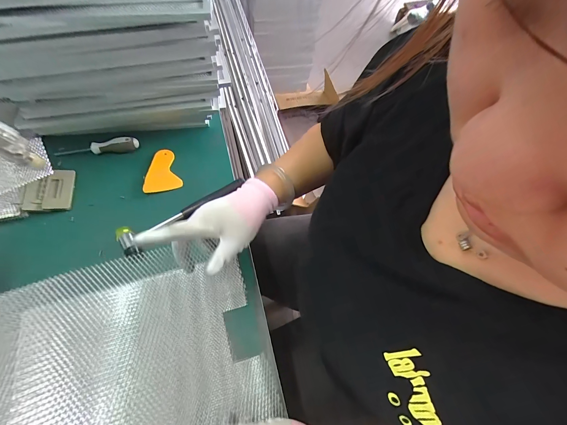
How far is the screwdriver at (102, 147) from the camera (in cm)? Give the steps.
Opposite edges: (54, 153), (138, 148)
Real size parallel to the image plane ≈ 17.1 cm
Size in the image = √((138 - 54)² + (153 - 148)²) = 84 px
Focal length ≈ 270 px
Distance = focal length · real size / size in the image = 270 · 17.1 / 84 = 55.0 cm
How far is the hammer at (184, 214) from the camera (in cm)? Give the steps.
Opposite edges: (116, 236), (243, 182)
Real size parallel to the image plane ≈ 25.5 cm
Size in the image = √((243 - 116)² + (236 - 182)²) = 138 px
Distance = focal length · real size / size in the image = 270 · 25.5 / 138 = 49.9 cm
